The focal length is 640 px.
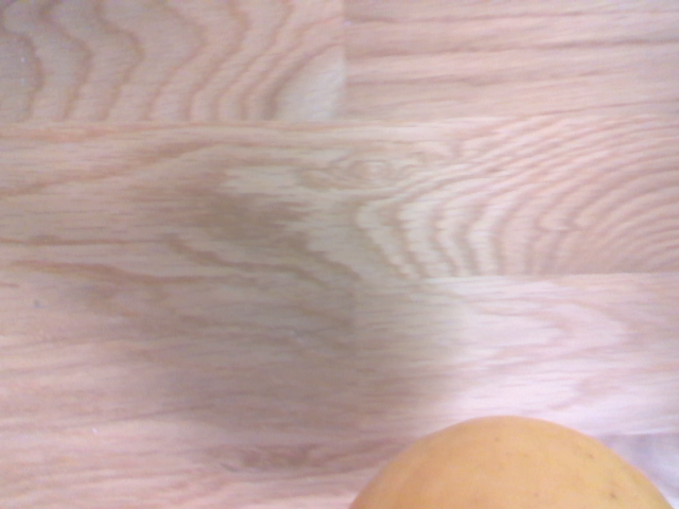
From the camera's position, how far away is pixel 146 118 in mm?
197

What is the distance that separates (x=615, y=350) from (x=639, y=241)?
0.035 metres

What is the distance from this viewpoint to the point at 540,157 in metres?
0.201

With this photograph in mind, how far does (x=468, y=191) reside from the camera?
200 millimetres

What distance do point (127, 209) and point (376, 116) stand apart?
0.081 m

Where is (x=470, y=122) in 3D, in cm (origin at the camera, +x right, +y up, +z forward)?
(4.0, 3.9, 20.0)

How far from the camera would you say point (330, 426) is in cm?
19.7

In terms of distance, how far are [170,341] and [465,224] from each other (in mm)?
98

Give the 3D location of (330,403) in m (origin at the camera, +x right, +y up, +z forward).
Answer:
(-0.003, -0.048, 0.197)

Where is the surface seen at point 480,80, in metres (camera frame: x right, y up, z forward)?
(0.043, 0.052, 0.201)

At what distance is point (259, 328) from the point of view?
0.197 m

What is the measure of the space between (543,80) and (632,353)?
0.089m

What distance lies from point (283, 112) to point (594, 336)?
0.389 ft

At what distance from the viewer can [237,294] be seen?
197 millimetres

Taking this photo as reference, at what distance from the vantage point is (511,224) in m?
0.200

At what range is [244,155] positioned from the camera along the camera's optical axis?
0.197 m

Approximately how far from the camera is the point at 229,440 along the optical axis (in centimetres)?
19.6

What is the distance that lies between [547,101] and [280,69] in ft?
0.274
